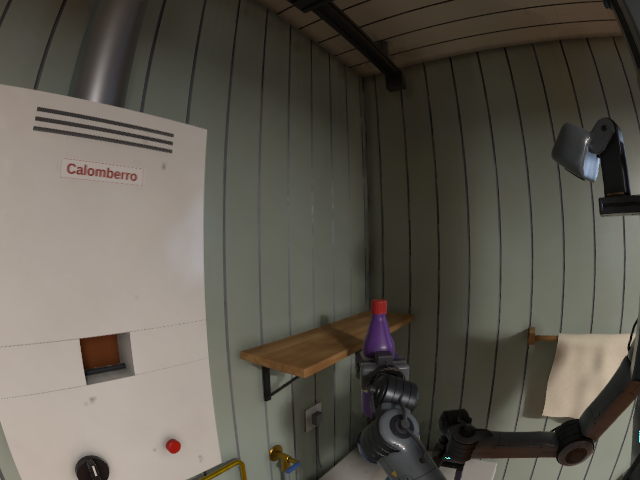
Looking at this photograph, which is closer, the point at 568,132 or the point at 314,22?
the point at 568,132

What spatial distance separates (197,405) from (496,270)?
3.221 ft

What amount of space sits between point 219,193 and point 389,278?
0.764 meters

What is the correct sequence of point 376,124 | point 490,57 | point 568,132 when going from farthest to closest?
point 376,124
point 490,57
point 568,132

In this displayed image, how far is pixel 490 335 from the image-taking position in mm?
1014

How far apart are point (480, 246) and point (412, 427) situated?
78.7cm

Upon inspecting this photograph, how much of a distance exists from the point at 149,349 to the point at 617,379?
2.850 ft

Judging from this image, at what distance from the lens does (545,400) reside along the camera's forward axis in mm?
807

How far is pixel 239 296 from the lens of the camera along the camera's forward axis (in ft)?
2.507

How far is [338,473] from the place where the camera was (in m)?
0.968

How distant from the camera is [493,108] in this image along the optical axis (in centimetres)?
100.8

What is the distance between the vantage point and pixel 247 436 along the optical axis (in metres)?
0.749

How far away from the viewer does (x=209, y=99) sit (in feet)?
2.277

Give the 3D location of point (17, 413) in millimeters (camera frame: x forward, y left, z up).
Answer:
(226, 341, -196)

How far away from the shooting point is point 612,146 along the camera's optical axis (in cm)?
33.1

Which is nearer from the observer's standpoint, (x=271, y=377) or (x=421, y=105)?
(x=271, y=377)

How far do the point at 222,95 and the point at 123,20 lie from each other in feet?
1.160

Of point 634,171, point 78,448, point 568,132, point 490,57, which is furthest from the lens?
point 490,57

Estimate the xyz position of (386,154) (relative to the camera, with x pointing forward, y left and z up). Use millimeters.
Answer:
(1261, -261, 336)

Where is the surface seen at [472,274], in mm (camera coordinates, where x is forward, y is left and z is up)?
(1063, -527, -119)

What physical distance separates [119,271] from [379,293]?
3.430 ft

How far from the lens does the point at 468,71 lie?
1.053m
